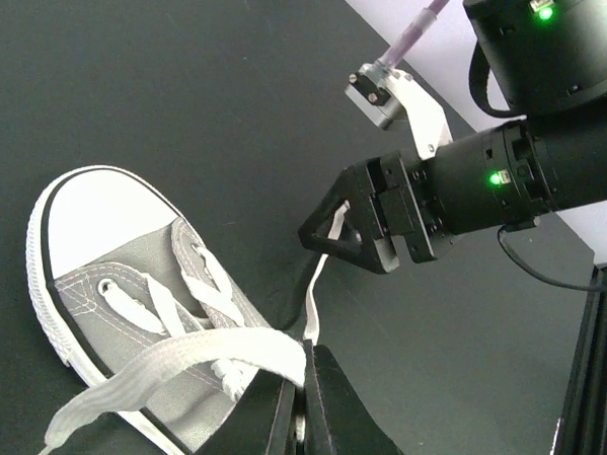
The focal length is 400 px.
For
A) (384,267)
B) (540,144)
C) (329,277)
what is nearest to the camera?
(540,144)

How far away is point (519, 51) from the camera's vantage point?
16.7 centimetres

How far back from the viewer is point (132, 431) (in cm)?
19.4

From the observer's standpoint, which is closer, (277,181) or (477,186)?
(477,186)

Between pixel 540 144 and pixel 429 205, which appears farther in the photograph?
pixel 429 205

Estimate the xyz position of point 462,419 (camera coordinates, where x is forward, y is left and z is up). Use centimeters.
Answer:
(30.0, -12.0, -14.5)

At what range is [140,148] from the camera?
0.935 ft

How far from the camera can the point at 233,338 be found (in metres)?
0.084

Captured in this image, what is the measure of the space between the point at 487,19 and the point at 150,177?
22.1 centimetres

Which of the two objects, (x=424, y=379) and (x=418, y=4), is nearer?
(x=424, y=379)

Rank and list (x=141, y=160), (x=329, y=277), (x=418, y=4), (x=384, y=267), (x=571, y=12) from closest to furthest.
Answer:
(x=571, y=12) → (x=384, y=267) → (x=141, y=160) → (x=329, y=277) → (x=418, y=4)

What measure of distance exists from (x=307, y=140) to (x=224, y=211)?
0.132m

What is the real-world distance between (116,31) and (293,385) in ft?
1.196

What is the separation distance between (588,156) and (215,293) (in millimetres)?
186

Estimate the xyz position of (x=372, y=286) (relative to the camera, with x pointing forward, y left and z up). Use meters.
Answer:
(0.325, -0.056, -0.048)

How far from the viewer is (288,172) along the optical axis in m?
0.348

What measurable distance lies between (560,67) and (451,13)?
0.504 metres

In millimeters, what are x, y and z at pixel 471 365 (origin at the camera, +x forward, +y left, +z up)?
(333, -141, -116)

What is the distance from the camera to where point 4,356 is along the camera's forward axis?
185mm

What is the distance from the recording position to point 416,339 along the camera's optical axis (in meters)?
0.319

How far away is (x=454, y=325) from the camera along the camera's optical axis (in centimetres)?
34.8

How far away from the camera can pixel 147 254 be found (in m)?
0.197

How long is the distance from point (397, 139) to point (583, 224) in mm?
347
